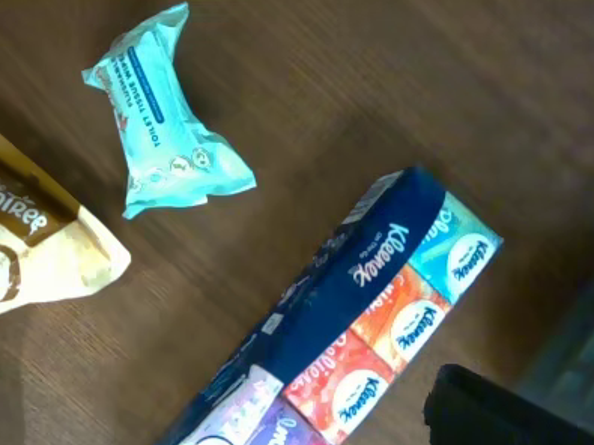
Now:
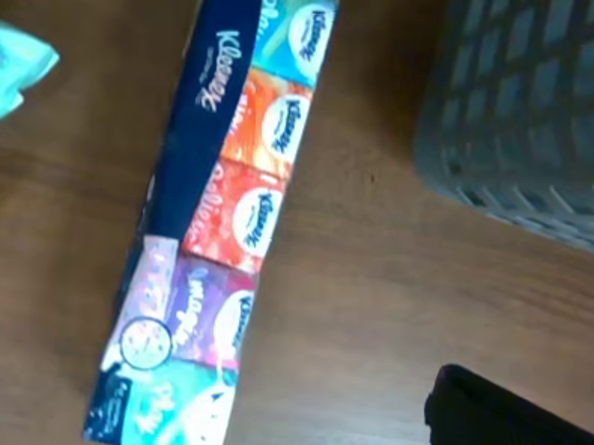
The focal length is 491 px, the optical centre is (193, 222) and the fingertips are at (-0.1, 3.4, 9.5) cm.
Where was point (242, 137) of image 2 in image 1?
[375, 320]
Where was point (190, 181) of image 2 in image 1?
[315, 336]
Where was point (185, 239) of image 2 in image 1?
[289, 386]
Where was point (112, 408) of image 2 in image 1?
out of view
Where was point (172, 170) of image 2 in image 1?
[303, 320]
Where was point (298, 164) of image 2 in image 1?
[411, 365]
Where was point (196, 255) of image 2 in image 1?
[291, 404]
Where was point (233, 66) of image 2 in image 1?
[393, 257]
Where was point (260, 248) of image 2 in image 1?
[349, 426]
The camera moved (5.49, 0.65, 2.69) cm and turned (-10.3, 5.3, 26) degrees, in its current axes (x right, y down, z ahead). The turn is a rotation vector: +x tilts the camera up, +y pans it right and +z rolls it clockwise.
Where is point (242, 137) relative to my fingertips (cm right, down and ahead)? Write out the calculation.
Same point in image 1: (375, 320)
Lens distortion: small
Corrected for the turn = (375, 320) rotated by (10.3, -5.3, -26) degrees = (330, 156)
Disparity in x = 330 - 242 = 88 px
Pixels from centre = 330 - 193 = 137 px
Depth = (focal length × move right - pixels from centre × move ahead) / disparity = (491 × 5.49 - 137 × 2.69) / 88 = (2695.59 - 368.53) / 88 = 2327.06 / 88 = 26.4 cm
Right of the camera = (x - centre x) × depth / focal length = (242 - 193) × 26.4 / 491 = 2.6 cm
Down from the camera = (y - centre y) × depth / focal length = (137 - 222) × 26.4 / 491 = -4.6 cm
From the fingertips = (right, down, depth) - fingertips = (2.6, -4.6, 26.4) - (-0.1, 3.4, 9.5) = (2.7, -8.0, 16.9) cm
Would closing now pinch that exact spot? no
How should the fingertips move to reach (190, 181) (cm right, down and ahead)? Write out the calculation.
Same point in image 1: (315, 336)
Lens distortion: small
Corrected for the turn = (315, 336) rotated by (10.3, -5.3, -26) degrees = (284, 195)
Disparity in x = 284 - 190 = 94 px
Pixels from centre = 284 - 193 = 91 px
Depth = (focal length × move right - pixels from centre × move ahead) / disparity = (491 × 5.49 - 91 × 2.69) / 94 = (2695.59 - 244.79) / 94 = 2450.8 / 94 = 26.1 cm
Right of the camera = (x - centre x) × depth / focal length = (190 - 193) × 26.1 / 491 = -0.2 cm
Down from the camera = (y - centre y) × depth / focal length = (181 - 222) × 26.1 / 491 = -2.2 cm
From the fingertips = (right, down, depth) - fingertips = (-0.2, -2.2, 26.1) - (-0.1, 3.4, 9.5) = (-0.1, -5.6, 16.6) cm
Would closing now pinch that exact spot? no
